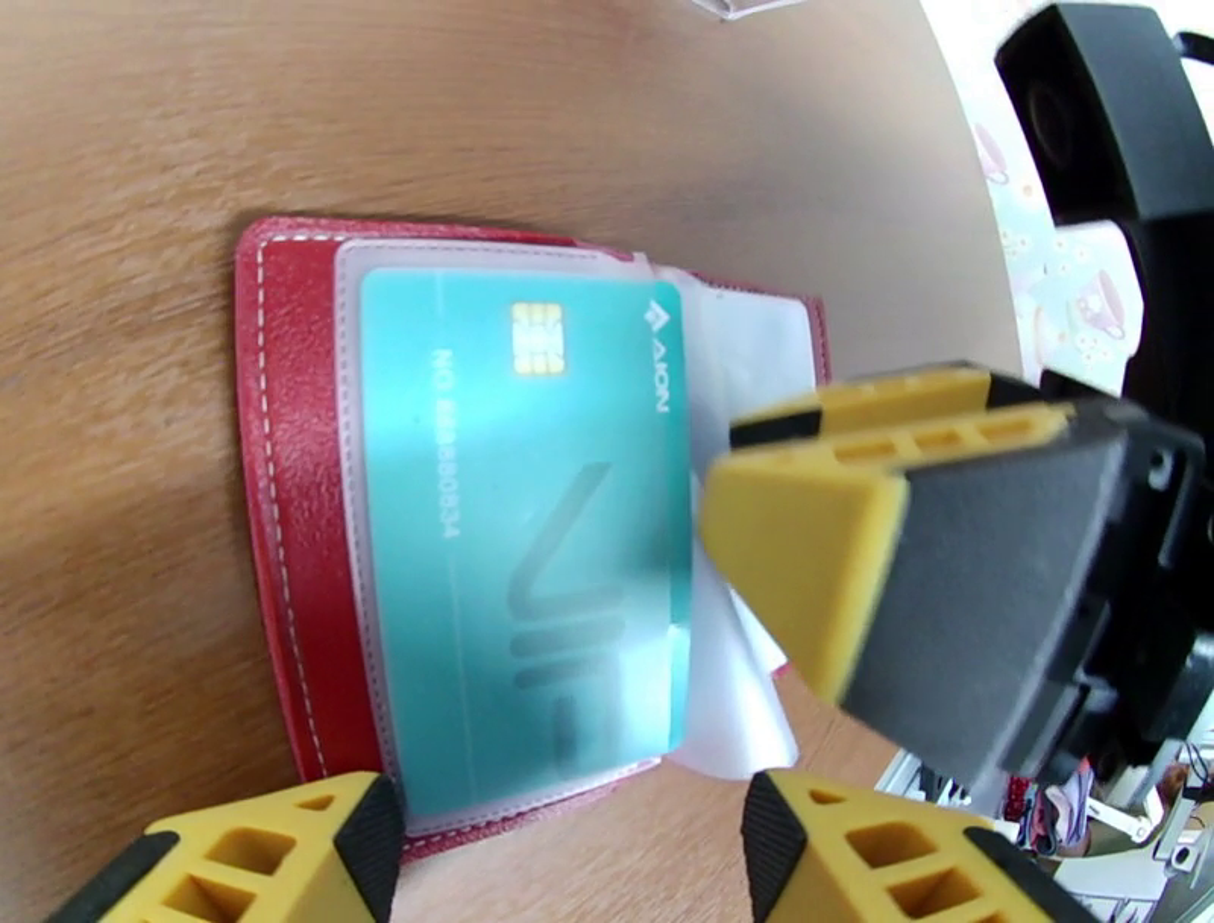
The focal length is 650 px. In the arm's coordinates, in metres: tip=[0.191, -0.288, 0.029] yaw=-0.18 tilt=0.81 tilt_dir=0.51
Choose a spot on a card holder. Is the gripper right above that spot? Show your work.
Card holder: at (289, 501)
Going straight down, the gripper lands at: (533, 761)
Offset right in the image ~ -0.038 m
Offset up in the image ~ 0.045 m
Image right, in the arm's axes = (cos(yaw), sin(yaw)) = (cos(-0.18), sin(-0.18)) = (0.984, -0.179)
Image up, in the arm's axes = (-sin(yaw), cos(yaw)) = (0.179, 0.984)
Move = offset right * image right + offset up * image up = -0.038 * (0.984, -0.179) + 0.045 * (0.179, 0.984) = (-0.029, 0.051) m
Target = tip + move = (0.191, -0.288) + (-0.029, 0.051) = (0.162, -0.237) m
Length of the move = sqrt((-0.029)**2 + 0.051**2) = 0.059 m
Lined up (within 0.02 m)? 0.059 >= 0.02, so no
